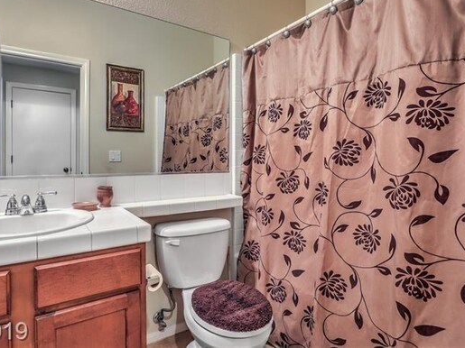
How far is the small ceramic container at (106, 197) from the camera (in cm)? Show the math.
Edges: (105, 185), (105, 207)
Actual span: about 11.1 cm
Span in pixels = 207 - 185 = 22 px
Focal length: about 280 px
Distance from the camera = focal length * actual span / span in pixels = 280 * 11.1 / 22 = 141.3 cm
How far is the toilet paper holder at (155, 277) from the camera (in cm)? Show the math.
Edges: (150, 263), (152, 292)
Actual span: about 12.7 cm
Span in pixels = sqrt((152 - 150)^2 + (292 - 263)^2) = 29 px
Distance from the camera = focal length * actual span / span in pixels = 280 * 12.7 / 29 = 122.6 cm
